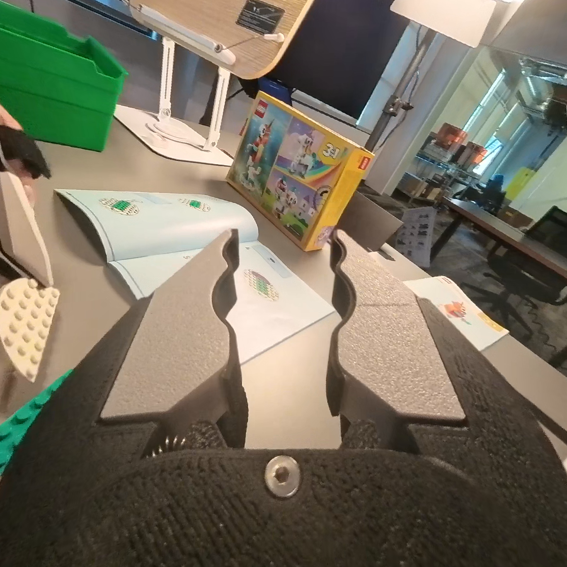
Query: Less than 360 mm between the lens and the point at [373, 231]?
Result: no
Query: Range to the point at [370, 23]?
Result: 1676 mm
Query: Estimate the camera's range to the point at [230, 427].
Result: 184 mm
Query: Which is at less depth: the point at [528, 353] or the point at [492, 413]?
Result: the point at [492, 413]
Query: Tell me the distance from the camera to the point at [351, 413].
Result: 76 mm
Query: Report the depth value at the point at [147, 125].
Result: 533 mm
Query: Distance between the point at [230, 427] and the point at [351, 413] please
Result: 127 mm
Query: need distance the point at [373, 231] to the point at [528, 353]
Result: 282 mm
